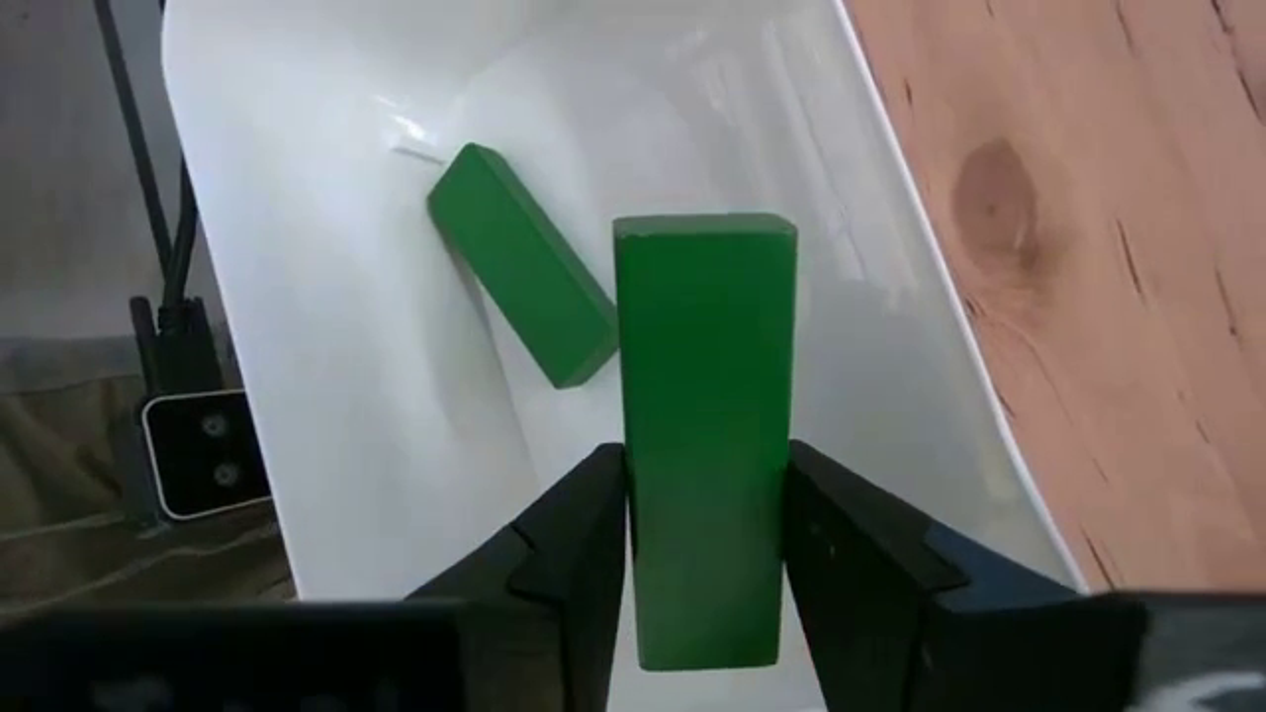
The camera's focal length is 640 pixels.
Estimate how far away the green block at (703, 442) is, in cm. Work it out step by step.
Physical size ≈ 2.4 cm
Opposite edges: (626, 442), (788, 442)
Size in the image = 788 − 626 = 162 px
Depth = focal length × physical size / size in the image = 640 × 2.4 / 162 = 9.5 cm
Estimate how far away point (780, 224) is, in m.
0.090
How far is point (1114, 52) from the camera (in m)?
0.134
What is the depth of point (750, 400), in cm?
9.3
